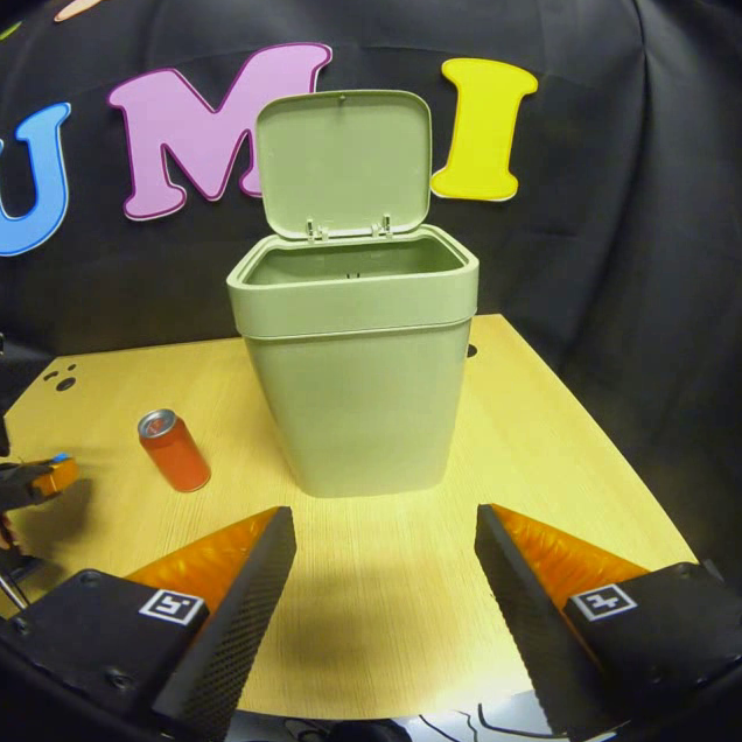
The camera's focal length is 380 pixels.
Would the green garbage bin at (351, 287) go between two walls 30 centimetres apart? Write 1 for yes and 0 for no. 1
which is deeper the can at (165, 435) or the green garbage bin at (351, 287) Probably the can.
